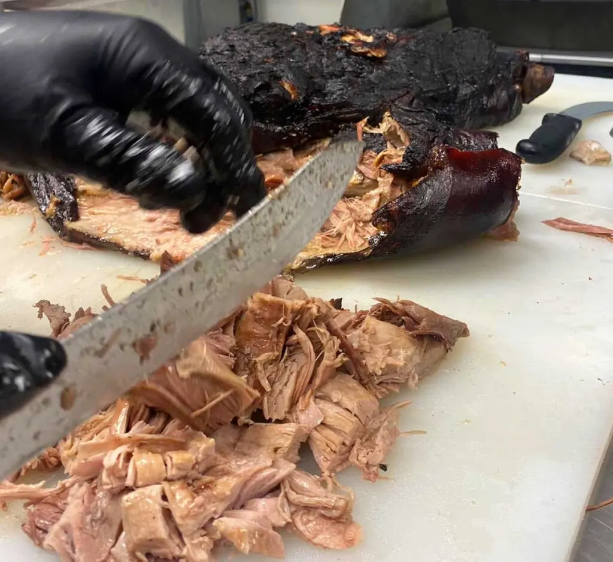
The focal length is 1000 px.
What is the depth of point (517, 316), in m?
0.91
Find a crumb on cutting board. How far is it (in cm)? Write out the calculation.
Location: (591, 153)
Endpoints: (572, 149), (610, 158)
Span in the image = √((610 − 572)² + (158 − 149)²) = 39 px
Real span ≈ 4.4 cm
Distance from the camera = focal length × real span ÷ span in the image = 1000 × 4.4 ÷ 39 = 112.8 cm
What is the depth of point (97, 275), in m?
0.98
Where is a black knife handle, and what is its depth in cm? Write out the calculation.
Location: (549, 138)
Endpoints: (522, 158), (578, 119)
Span in the image = √((578 − 522)² + (158 − 119)²) = 68 px
Real span ≈ 7.6 cm
Distance from the camera = focal length × real span ÷ span in the image = 1000 × 7.6 ÷ 68 = 111.8 cm
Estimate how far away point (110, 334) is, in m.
0.67
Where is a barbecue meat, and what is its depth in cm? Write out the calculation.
Location: (337, 104)
Endpoints: (36, 200), (551, 82)
Span in the image = √((551 − 36)² + (200 − 82)²) = 528 px
Real span ≈ 55.9 cm
Distance from the camera = focal length × real span ÷ span in the image = 1000 × 55.9 ÷ 528 = 105.9 cm
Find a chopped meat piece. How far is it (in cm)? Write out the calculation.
Location: (197, 389)
Endpoints: (134, 386), (257, 395)
Span in the image = √((257 − 134)² + (395 − 386)²) = 123 px
Real span ≈ 9.3 cm
Distance from the camera = focal length × real span ÷ span in the image = 1000 × 9.3 ÷ 123 = 75.6 cm
